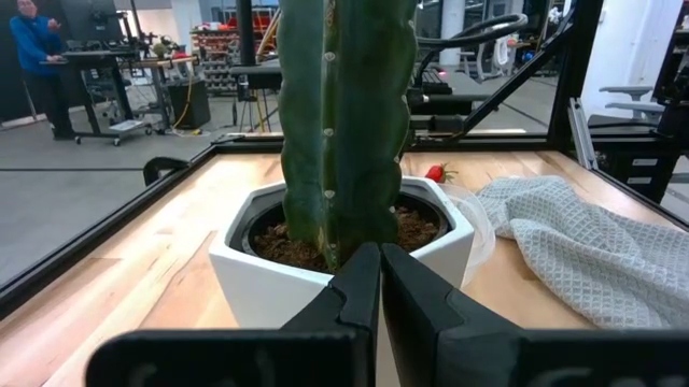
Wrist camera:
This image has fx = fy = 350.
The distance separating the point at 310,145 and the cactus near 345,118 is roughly 3.0cm.
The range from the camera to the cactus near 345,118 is 15.5cm.
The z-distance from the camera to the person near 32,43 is 325.7cm.
